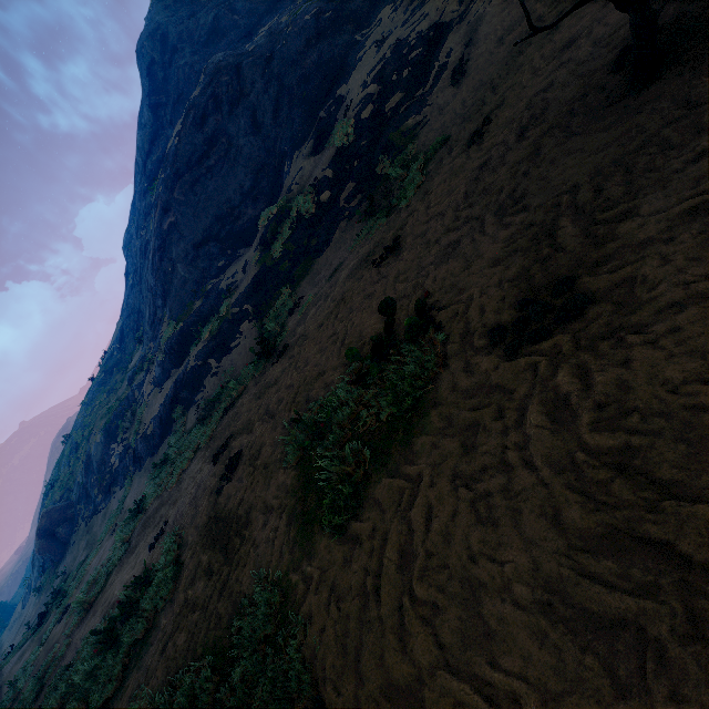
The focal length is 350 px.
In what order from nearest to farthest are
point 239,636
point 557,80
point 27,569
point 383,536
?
point 383,536, point 239,636, point 557,80, point 27,569

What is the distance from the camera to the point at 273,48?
18.4 metres

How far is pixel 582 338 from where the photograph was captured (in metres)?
2.38

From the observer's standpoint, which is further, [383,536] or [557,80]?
[557,80]

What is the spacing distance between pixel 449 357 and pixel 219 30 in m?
36.3

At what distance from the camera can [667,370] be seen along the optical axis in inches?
72.3

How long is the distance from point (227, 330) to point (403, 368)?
1314 centimetres

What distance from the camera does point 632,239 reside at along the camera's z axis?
8.29ft

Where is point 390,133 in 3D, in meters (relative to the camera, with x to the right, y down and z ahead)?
(1.13, -6.93, 11.12)

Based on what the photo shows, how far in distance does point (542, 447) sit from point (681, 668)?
3.43 feet

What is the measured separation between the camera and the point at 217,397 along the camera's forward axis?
44.1 feet

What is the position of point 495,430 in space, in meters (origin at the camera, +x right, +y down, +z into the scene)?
(0.99, 0.53, 2.48)

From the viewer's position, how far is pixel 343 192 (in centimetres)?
1242

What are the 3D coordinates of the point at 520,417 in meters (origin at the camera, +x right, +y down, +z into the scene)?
(1.13, 0.43, 2.41)

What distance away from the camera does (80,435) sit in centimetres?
3222

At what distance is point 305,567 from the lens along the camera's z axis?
3.30 metres

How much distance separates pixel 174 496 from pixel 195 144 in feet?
65.1

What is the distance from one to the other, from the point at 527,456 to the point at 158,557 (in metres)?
8.36

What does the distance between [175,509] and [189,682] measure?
6087 millimetres

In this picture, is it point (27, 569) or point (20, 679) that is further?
point (27, 569)

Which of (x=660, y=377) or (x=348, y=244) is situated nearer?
(x=660, y=377)

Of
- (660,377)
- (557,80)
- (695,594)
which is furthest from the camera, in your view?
(557,80)

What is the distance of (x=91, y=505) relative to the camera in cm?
2388
